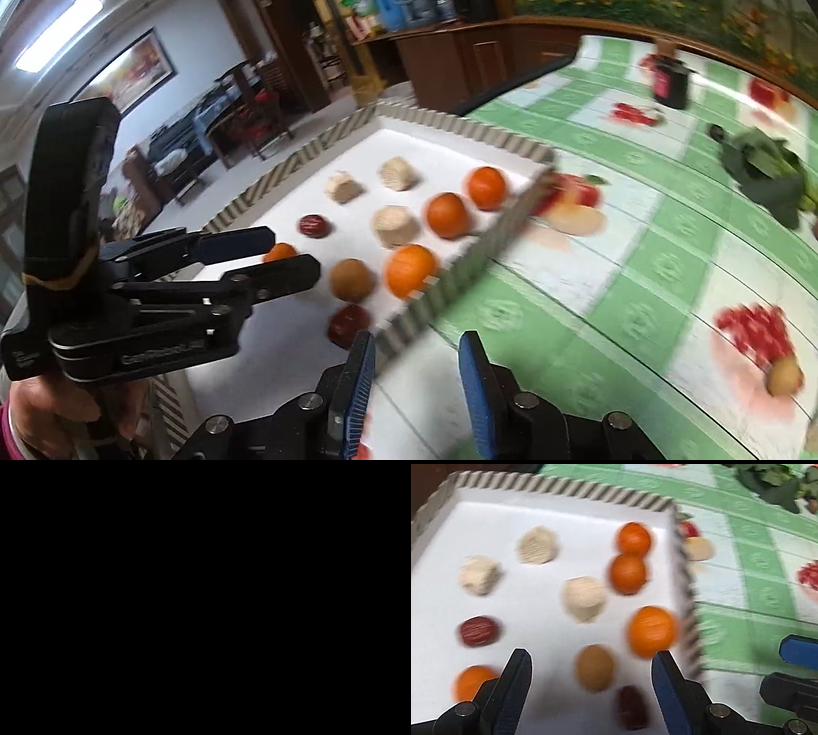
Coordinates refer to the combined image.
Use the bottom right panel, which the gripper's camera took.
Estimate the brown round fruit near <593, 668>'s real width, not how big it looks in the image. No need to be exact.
The breadth of the brown round fruit near <593, 668> is about 2 cm.
